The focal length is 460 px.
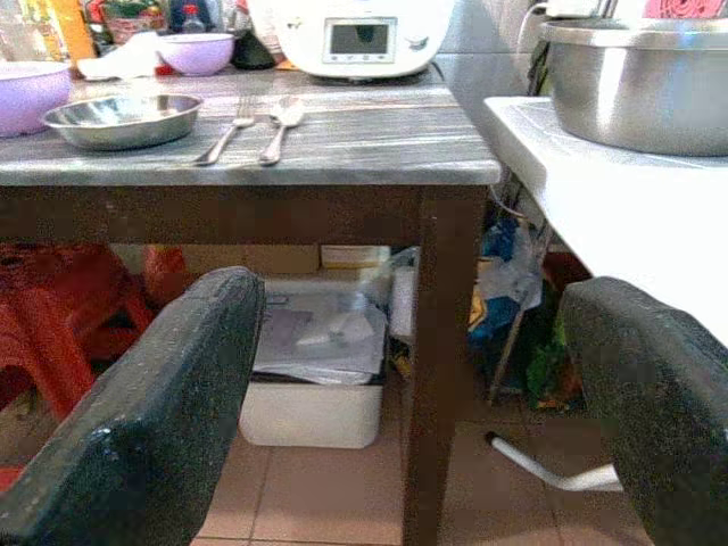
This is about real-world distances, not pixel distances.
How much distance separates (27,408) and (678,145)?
1338 millimetres

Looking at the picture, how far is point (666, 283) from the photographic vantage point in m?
0.25

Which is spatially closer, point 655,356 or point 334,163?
point 655,356

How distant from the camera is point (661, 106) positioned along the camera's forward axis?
414 millimetres

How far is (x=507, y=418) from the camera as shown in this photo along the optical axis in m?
1.06

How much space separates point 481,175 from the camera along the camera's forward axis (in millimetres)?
413

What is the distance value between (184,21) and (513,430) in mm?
1096

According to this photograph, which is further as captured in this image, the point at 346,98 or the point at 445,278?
the point at 346,98

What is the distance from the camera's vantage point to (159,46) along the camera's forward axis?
0.84 meters

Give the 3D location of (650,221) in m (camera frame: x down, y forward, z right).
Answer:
(-0.031, 0.322, 0.197)

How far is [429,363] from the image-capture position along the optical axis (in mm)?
567

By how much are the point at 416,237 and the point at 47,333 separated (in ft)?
2.13

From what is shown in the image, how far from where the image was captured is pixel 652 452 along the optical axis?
7.1 centimetres

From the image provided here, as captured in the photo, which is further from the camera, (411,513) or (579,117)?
(411,513)

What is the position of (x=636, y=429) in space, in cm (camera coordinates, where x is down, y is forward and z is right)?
(2.6, 7.5, 4.4)

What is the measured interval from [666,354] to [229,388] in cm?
6.9

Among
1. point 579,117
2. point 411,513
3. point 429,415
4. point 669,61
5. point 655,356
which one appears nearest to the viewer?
point 655,356

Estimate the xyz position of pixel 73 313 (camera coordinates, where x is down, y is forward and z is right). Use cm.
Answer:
(7.8, 77.0, -48.6)

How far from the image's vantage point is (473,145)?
1.522 feet

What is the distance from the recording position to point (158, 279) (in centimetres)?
108.2

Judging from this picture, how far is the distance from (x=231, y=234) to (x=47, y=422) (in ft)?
2.94

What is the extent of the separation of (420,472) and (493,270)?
363 mm

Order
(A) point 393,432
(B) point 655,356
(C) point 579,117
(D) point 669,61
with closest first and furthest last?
(B) point 655,356 → (D) point 669,61 → (C) point 579,117 → (A) point 393,432
